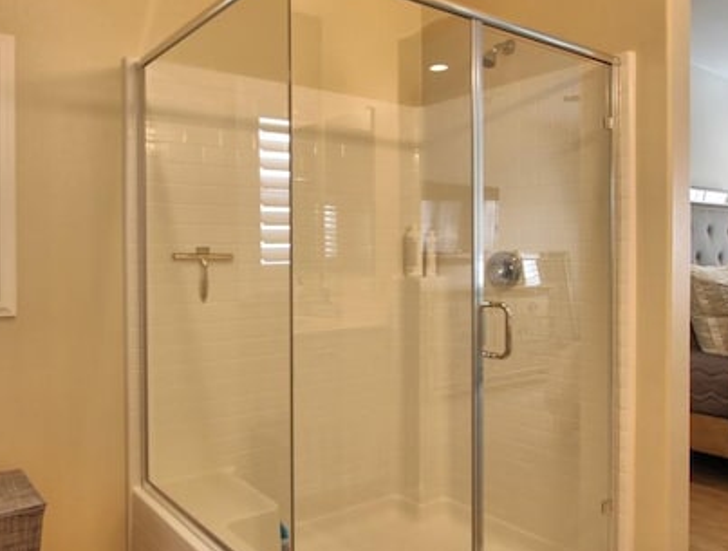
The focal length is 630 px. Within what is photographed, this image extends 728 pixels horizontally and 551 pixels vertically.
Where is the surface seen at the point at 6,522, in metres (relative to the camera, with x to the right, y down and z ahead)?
(-0.94, 0.65, 1.57)

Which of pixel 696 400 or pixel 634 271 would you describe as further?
pixel 696 400

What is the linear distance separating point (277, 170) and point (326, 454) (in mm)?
1129

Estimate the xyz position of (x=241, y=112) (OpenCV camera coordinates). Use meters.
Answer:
(-0.43, -0.57, 2.12)

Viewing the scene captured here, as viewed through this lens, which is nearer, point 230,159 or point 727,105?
point 230,159

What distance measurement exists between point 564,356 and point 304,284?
102 centimetres

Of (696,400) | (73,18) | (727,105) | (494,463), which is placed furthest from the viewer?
(727,105)

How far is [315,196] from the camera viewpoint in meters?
2.28

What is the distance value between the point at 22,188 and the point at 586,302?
1.97 metres

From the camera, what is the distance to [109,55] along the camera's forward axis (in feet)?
6.68

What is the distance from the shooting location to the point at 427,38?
2445 millimetres

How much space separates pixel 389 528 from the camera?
2.48 m

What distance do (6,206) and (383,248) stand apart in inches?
56.4

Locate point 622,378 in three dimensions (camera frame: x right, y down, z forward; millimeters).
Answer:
(866, 346, 2278)

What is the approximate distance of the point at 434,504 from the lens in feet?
8.39

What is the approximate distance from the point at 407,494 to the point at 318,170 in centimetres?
136

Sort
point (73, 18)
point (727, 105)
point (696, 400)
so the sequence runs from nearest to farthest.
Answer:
point (73, 18)
point (696, 400)
point (727, 105)

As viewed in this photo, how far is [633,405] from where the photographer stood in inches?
89.4

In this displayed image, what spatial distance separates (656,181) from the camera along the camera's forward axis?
85.5 inches

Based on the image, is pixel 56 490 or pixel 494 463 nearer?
pixel 56 490

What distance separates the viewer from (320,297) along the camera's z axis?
90.5 inches

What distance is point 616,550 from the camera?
2.31m

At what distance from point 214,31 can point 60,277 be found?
94 centimetres
